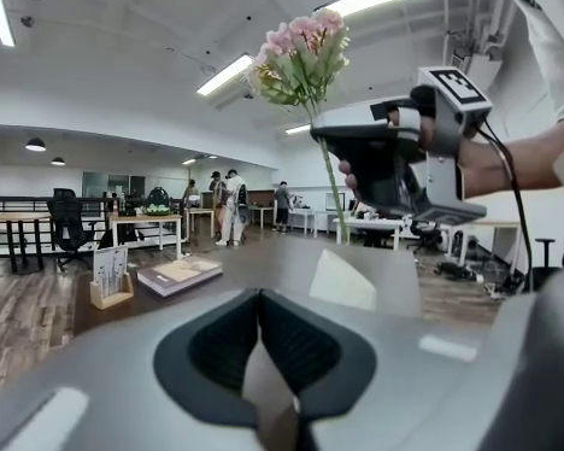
Roughly how far is pixel column 400, row 253 from pixel column 356, row 267 in the actual scene (m)?
=> About 0.34 metres apart.
Roughly how far is pixel column 183, row 226 from pixel column 242, row 47 in the actual scene (m)?
=> About 3.79 metres apart.
Roughly how far is pixel column 329, row 144 from pixel column 142, row 242 in the actual scene (m)?
=> About 3.99 metres apart.
Tell me how far into the scene pixel column 142, row 242 sits, measured from the camera. Report lengths in m.
=> It's 3.00 metres away.
Is the distance from the camera to pixel column 356, row 267 smaller than the distance from the camera to pixel column 242, row 47?
=> yes
Tell me the distance from the camera to pixel column 183, row 226. Report lengths in m.
=> 3.75 metres, roughly.
Hey, which is nearer the camera, pixel column 329, row 144 or pixel column 400, row 253?
=> The closer one is pixel column 329, row 144.
How far from the camera would you say pixel column 189, row 147 is (m)?
=> It's about 3.34 metres away.
